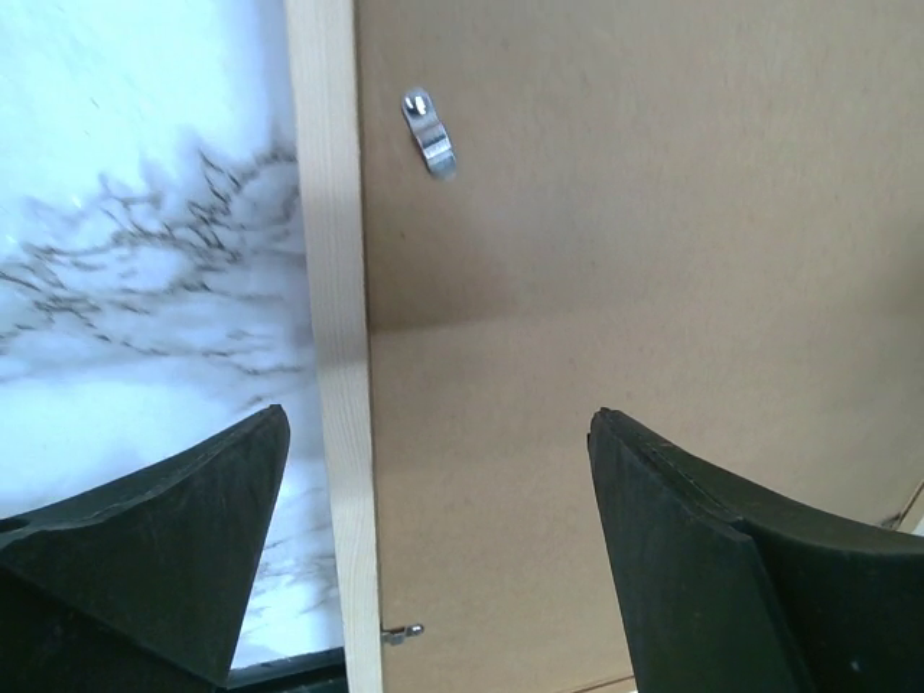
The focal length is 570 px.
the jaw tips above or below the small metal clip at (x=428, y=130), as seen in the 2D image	below
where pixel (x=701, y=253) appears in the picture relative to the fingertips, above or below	above
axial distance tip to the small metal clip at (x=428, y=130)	0.061 meters
